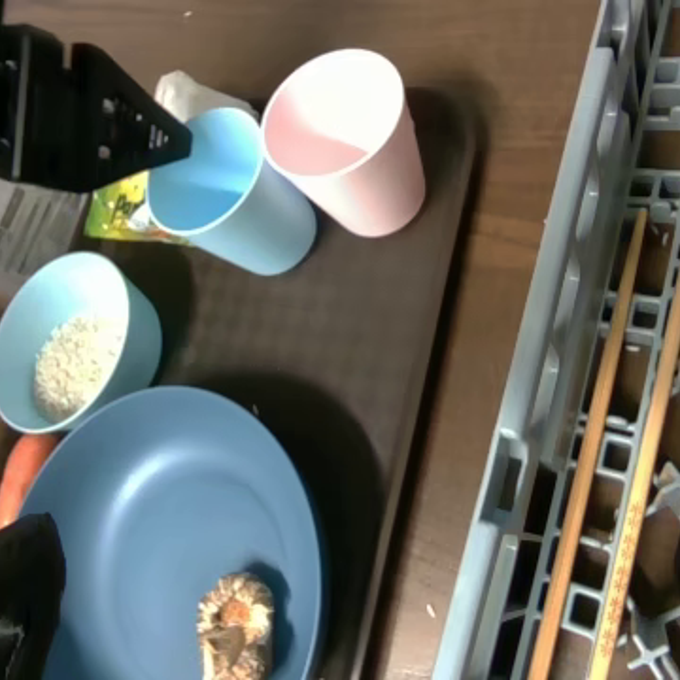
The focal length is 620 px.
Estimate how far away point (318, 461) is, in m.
0.339
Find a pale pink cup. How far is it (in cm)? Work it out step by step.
Pixel: (339, 131)
Edges: (268, 161), (414, 132)
Size in the image = sqrt((414 - 268)**2 + (161 - 132)**2) = 149 px
Actual size ~ 7.4 cm
Distance from the camera = focal length * actual size / size in the image = 620 * 7.4 / 149 = 30.8 cm
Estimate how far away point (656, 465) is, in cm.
27.0
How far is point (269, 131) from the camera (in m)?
0.314
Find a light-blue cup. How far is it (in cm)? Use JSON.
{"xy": [78, 286], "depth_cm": 41.8}
